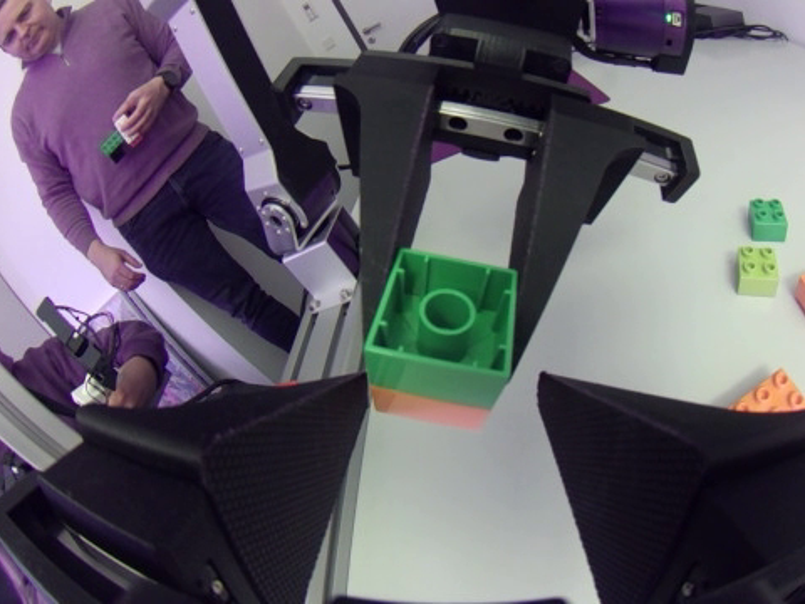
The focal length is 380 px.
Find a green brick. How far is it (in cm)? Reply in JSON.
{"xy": [441, 333], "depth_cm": 8.5}
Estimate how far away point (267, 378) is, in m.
1.16
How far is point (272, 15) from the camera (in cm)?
182.8
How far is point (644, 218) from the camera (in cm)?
31.3
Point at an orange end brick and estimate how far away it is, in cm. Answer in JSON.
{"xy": [777, 396], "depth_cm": 14.8}
